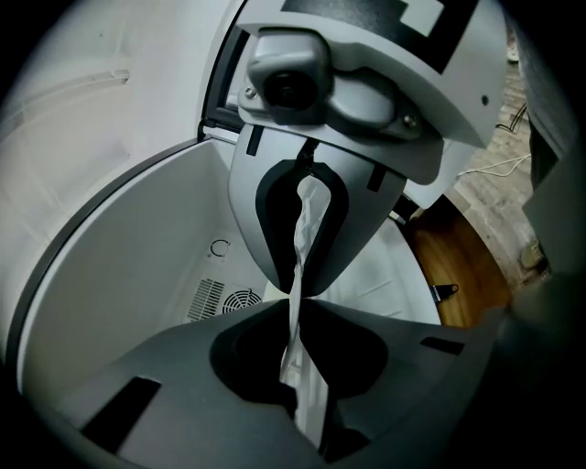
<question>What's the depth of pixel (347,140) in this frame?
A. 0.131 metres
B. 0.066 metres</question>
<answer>B</answer>
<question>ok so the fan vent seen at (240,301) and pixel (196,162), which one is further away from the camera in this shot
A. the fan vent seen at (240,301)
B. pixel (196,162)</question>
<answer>A</answer>
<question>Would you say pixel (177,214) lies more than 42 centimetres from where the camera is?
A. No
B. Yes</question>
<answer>A</answer>
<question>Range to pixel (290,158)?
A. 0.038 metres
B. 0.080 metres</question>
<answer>B</answer>
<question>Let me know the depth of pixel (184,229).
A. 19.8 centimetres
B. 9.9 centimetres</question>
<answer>A</answer>
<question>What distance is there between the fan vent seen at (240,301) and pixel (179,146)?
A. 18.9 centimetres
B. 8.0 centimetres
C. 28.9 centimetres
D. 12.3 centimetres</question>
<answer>C</answer>
